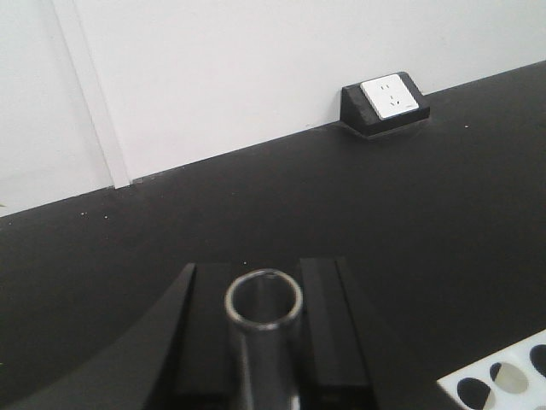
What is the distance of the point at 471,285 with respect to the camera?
0.470 metres

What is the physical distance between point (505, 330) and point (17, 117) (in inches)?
25.75

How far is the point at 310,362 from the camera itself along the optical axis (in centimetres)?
8.7

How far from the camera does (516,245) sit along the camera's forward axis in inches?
20.26

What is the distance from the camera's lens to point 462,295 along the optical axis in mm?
458

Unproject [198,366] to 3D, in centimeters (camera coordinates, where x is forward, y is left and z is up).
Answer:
(8.4, 1.3, -3.5)

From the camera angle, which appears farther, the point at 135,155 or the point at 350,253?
the point at 135,155

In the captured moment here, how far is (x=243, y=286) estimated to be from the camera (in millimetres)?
96

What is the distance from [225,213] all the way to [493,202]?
0.376 metres

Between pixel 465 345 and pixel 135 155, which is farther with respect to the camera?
pixel 135 155

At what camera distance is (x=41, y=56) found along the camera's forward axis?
568 millimetres

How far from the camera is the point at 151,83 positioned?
649mm

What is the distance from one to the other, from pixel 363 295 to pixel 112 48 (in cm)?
59.7

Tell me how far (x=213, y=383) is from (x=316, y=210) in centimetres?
53.1

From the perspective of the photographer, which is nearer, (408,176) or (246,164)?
(408,176)

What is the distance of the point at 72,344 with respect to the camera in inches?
17.53

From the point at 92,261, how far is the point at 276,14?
46.7 centimetres

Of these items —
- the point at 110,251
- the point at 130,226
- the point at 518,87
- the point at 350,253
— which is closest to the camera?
the point at 350,253

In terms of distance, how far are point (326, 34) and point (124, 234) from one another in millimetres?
475

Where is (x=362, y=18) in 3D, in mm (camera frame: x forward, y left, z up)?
(753, -175, 300)

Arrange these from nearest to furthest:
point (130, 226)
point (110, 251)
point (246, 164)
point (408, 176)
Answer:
1. point (110, 251)
2. point (130, 226)
3. point (408, 176)
4. point (246, 164)

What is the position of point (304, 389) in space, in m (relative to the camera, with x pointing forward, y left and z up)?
(0.090, -0.009, -0.043)

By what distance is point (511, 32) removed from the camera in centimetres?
92.4
